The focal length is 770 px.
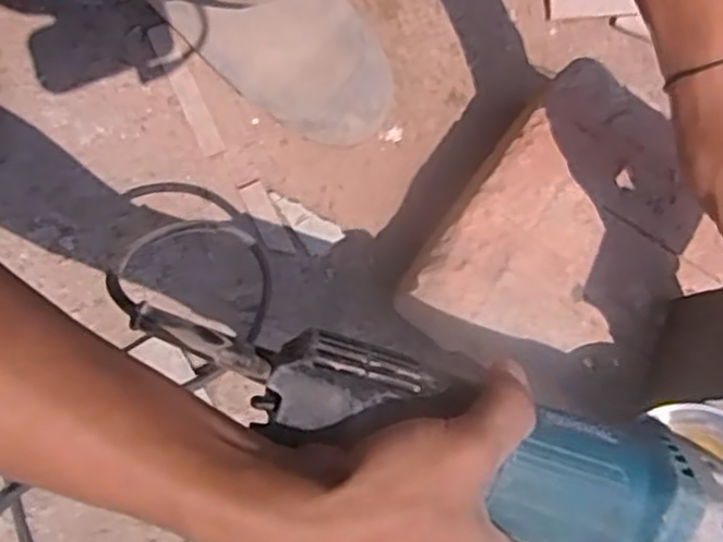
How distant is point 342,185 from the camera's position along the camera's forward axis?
1.884ft

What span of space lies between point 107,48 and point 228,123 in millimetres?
107

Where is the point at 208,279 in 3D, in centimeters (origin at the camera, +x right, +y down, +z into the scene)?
(-11.2, 0.5, 54.9)

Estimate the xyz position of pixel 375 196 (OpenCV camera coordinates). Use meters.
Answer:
(0.008, -0.058, 0.580)

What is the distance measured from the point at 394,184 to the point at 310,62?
11.4cm

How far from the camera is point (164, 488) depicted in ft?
0.849

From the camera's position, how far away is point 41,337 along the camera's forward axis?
26.1 centimetres

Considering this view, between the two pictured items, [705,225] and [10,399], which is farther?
[705,225]

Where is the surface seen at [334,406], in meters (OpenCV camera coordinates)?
(-0.013, 0.055, 0.319)

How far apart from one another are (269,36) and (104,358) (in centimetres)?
31.8

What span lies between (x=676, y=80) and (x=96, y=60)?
15.65 inches

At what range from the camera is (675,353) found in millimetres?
459

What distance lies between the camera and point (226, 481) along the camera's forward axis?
0.266m

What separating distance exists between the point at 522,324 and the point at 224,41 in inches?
10.89

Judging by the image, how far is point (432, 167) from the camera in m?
0.592

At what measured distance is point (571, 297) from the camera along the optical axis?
48.6 cm

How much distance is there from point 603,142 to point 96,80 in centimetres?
36.1

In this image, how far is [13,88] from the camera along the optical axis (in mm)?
542

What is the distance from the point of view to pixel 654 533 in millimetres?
337
